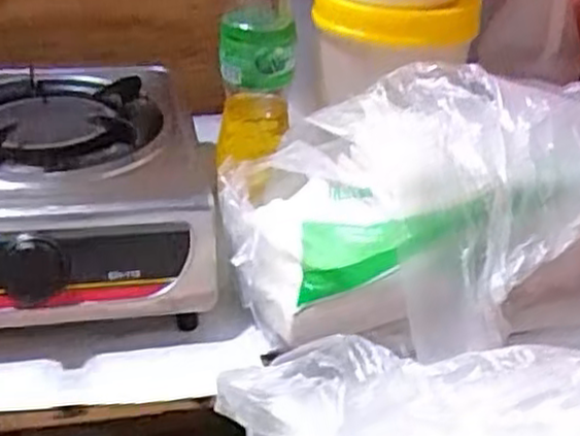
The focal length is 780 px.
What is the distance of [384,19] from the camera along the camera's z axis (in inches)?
28.32

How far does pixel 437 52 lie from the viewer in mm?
737

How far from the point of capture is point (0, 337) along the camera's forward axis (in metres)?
0.62

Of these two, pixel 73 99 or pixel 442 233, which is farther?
pixel 73 99

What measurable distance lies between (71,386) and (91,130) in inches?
9.84

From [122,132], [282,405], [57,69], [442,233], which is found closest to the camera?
[282,405]

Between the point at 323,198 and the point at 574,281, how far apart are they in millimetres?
264

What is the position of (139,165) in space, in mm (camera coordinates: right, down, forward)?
(-135, -47, 691)

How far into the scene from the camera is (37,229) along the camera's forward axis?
0.63 meters

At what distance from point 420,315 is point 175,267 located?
0.21 meters

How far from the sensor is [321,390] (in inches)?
20.36

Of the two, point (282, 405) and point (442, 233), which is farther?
point (442, 233)

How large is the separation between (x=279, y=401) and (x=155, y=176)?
26.5cm

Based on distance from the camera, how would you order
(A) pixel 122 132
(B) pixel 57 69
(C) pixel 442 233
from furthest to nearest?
(B) pixel 57 69
(A) pixel 122 132
(C) pixel 442 233

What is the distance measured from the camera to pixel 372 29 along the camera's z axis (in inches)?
28.75

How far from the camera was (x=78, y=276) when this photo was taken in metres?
0.62

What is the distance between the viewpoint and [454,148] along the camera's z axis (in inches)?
23.28

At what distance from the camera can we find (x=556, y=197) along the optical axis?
1.955 ft

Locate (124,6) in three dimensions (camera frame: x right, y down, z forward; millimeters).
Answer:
(-214, -273, 984)

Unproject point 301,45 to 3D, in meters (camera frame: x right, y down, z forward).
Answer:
(0.011, -0.165, 0.740)

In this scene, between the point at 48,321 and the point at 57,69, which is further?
the point at 57,69

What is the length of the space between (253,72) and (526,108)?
0.27 m

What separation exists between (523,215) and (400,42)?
23.0 cm
